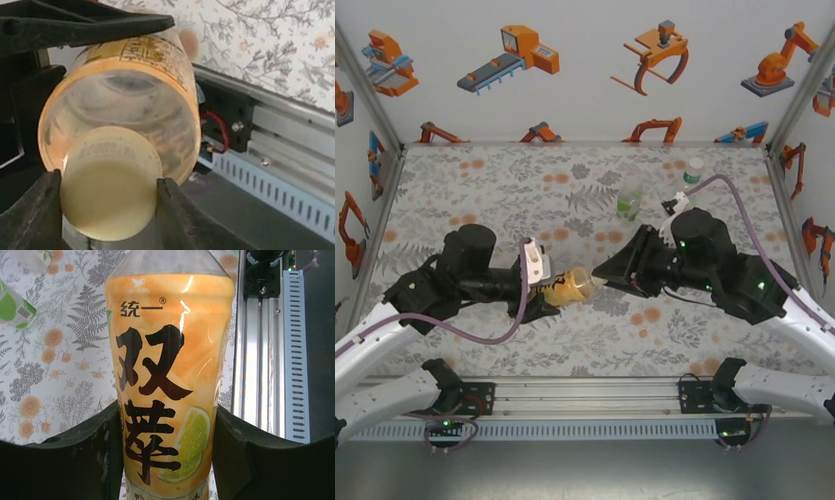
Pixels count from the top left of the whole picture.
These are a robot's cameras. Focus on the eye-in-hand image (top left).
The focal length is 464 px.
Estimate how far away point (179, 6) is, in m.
0.59
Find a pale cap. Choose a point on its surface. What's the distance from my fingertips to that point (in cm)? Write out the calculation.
Where the fingertips would meet: at (109, 183), depth ≈ 14.9 cm
Pale cap: at (111, 193), depth ≈ 13.5 cm
Forward = object depth − fingertip depth = 13.5 − 14.9 = -1.4 cm
Right of the fingertips ≈ 0.1 cm
Down from the fingertips ≈ 0.1 cm
Total distance = √(forward² + right² + down²) = √((-1.4)² + 0.1² + 0.1²) = 1.4 cm
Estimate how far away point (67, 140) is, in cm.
17.6
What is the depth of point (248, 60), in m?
0.51
